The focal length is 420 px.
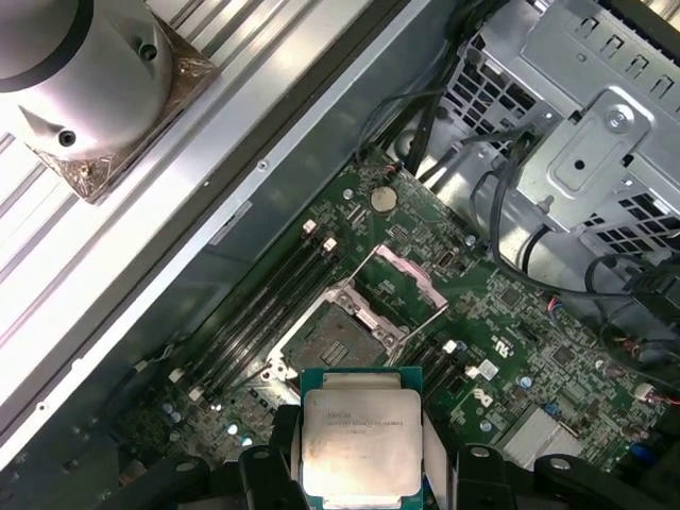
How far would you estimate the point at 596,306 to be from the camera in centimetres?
33.1

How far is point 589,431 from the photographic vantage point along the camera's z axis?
12.32 inches

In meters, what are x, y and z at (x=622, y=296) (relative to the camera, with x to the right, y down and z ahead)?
(0.203, 0.027, 0.298)

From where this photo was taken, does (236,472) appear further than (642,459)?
No

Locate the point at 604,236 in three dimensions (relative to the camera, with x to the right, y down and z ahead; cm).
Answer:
(20.6, -1.8, 32.3)

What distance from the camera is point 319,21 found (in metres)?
0.366

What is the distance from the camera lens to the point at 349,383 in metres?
0.158

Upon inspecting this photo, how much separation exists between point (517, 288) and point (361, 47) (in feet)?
0.725

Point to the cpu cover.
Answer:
(424,286)

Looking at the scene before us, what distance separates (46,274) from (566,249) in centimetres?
43.6

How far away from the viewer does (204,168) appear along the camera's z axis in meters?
0.360

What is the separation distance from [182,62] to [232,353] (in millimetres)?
245

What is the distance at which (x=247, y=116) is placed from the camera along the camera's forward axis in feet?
1.187

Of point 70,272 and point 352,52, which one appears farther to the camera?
point 70,272

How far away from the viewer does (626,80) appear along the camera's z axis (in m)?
0.247

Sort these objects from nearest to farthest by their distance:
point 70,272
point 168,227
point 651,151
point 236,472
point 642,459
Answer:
1. point 236,472
2. point 168,227
3. point 651,151
4. point 642,459
5. point 70,272

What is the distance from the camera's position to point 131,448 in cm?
31.1

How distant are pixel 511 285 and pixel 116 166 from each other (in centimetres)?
33.4
